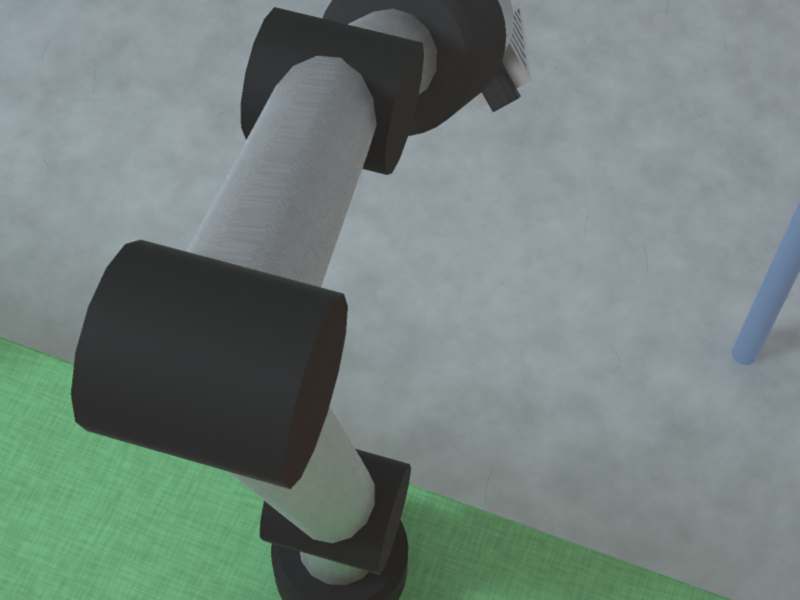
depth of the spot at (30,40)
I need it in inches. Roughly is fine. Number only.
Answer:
70
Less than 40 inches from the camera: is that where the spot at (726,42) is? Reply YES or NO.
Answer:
NO
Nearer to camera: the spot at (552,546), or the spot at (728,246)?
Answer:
spot at (552,546)
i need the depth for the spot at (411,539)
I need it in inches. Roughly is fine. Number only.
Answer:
30
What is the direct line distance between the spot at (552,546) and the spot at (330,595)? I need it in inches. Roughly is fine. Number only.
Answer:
5
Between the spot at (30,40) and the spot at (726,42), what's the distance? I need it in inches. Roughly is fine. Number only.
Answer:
34
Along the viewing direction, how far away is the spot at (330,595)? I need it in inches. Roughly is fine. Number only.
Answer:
28
